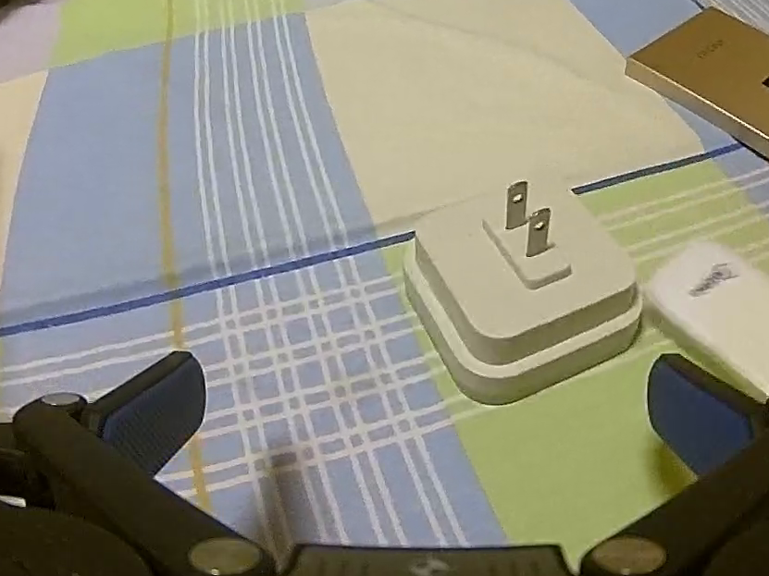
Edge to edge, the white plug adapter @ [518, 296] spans six centimetres.
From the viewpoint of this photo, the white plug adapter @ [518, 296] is nineteen centimetres away.
